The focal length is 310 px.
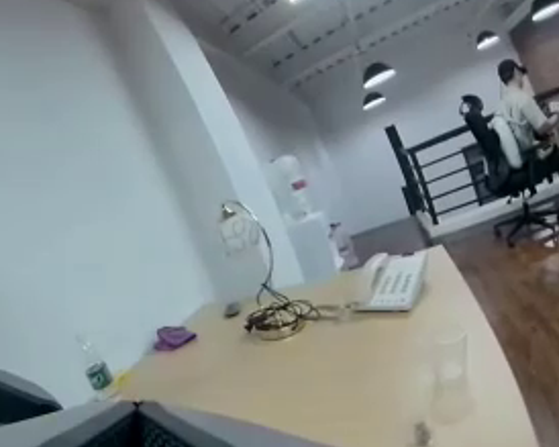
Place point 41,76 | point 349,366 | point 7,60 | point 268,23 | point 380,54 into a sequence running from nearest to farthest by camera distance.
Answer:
point 349,366 < point 7,60 < point 41,76 < point 268,23 < point 380,54

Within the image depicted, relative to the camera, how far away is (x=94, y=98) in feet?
3.881

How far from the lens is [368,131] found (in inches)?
234.21

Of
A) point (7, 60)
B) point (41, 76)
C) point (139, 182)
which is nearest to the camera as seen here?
point (7, 60)

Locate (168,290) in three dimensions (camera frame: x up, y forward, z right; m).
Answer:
(-0.287, 1.229, -0.455)

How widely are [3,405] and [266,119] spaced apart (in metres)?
3.810

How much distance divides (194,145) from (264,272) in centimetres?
75.9

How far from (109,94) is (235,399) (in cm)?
141.8

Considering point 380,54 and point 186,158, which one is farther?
point 380,54

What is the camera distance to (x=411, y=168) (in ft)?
14.630

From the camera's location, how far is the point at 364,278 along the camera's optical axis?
0.884 metres

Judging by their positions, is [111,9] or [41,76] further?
[111,9]

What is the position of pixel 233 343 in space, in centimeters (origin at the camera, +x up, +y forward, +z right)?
(-36.5, 90.5, -12.2)

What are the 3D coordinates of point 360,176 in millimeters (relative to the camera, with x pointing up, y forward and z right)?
(841, 6006, 1472)

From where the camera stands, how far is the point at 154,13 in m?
1.600

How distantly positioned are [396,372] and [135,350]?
835 mm

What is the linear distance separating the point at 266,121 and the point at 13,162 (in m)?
3.185

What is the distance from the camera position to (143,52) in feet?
5.110

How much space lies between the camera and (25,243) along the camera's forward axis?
67.6 centimetres

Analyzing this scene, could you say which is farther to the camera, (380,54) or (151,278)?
(380,54)

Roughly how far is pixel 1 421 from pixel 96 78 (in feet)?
5.114

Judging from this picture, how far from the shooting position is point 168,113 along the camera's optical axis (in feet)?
5.219

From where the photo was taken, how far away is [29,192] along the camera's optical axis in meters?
0.737
